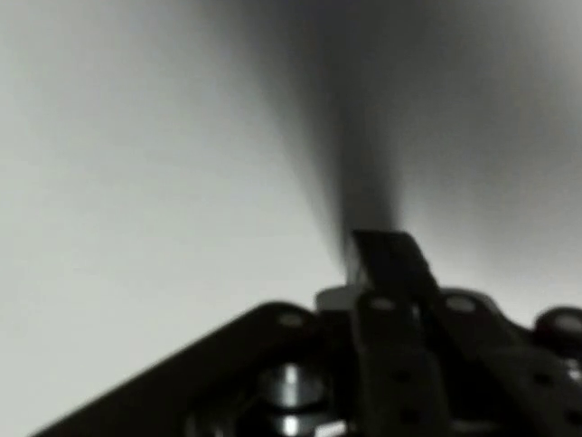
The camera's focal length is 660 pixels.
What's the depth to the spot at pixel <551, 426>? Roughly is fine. The spot at pixel <551, 426> sits 0.09 m from the camera.
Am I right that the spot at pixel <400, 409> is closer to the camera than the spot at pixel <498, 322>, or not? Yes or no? yes
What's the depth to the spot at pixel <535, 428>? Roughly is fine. The camera depth at the spot at pixel <535, 428> is 0.09 m.
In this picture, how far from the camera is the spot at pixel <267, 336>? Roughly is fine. The estimated depth of the spot at pixel <267, 336> from the camera is 0.12 m.
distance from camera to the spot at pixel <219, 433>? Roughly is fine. In camera coordinates, the spot at pixel <219, 433> has a depth of 0.11 m.
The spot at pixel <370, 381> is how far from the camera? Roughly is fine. The camera is separated from the spot at pixel <370, 381> by 0.10 m.
